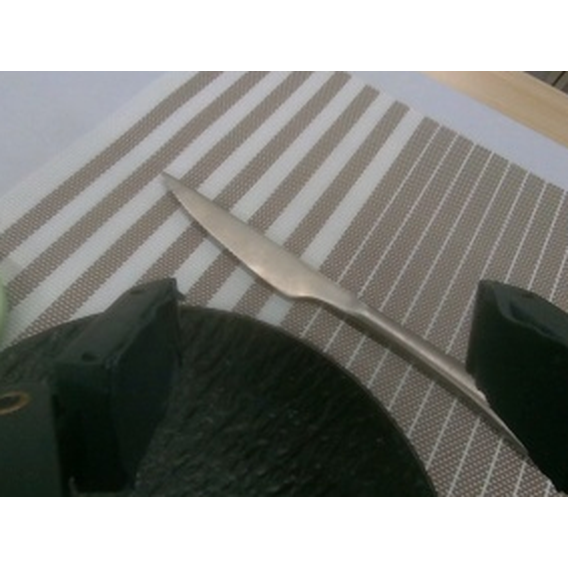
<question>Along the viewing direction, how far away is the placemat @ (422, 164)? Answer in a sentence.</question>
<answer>The camera is 26.8 cm from the placemat @ (422, 164).</answer>
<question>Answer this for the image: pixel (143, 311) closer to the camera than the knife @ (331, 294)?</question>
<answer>yes</answer>
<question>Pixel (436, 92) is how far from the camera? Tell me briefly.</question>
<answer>30.1 cm, roughly.</answer>
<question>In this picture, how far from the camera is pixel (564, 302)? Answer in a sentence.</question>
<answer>I'd say 23.7 cm.</answer>
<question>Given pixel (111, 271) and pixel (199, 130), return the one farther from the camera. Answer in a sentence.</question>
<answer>That would be pixel (199, 130).</answer>
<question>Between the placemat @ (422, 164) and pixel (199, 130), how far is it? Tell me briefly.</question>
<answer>Close to 13.7 cm.</answer>
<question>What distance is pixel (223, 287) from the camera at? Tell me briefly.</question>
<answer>About 21.4 cm from the camera.</answer>
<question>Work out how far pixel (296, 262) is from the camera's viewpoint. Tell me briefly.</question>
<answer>Depth: 22.4 cm.</answer>
